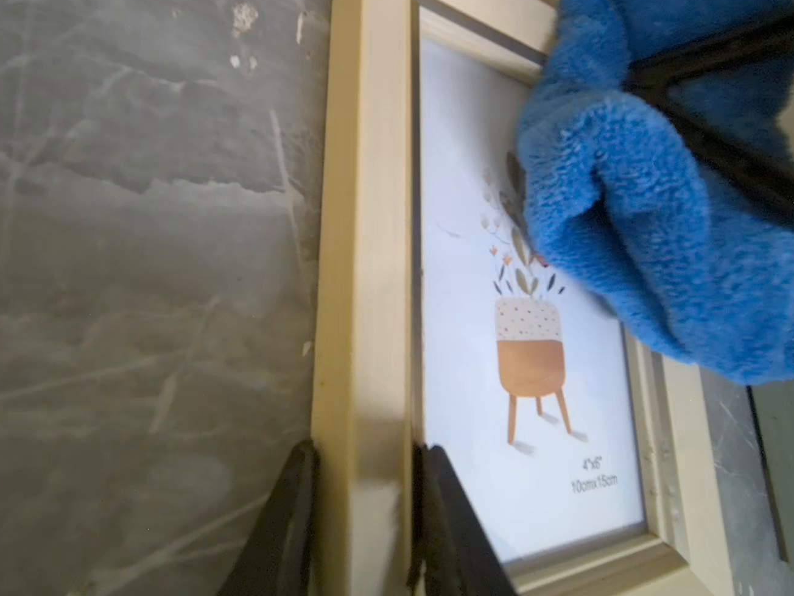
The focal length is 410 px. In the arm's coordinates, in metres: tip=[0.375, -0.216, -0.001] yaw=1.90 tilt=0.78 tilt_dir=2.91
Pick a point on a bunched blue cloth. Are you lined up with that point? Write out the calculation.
Bunched blue cloth: pixel (656, 214)
Where the gripper would land, going straight down: (354, 471)
Gap right in the picture ~ 0.071 m
Gap up in the picture ~ 0.057 m
Picture right, in the arm's axes = (cos(yaw), sin(yaw)) = (cos(1.90), sin(1.90)) = (-0.323, 0.946)
Picture up, in the arm's axes = (-sin(yaw), cos(yaw)) = (-0.946, -0.323)
Move = gap right * picture right + gap up * picture up = 0.071 * (-0.323, 0.946) + 0.057 * (-0.946, -0.323) = (-0.077, 0.049) m
Target = tip + move = (0.375, -0.216) + (-0.077, 0.049) = (0.298, -0.167) m
Length of the move = sqrt((-0.077)**2 + 0.049**2) = 0.091 m
Lined up (within 0.02 m)? 0.091 >= 0.02, so no
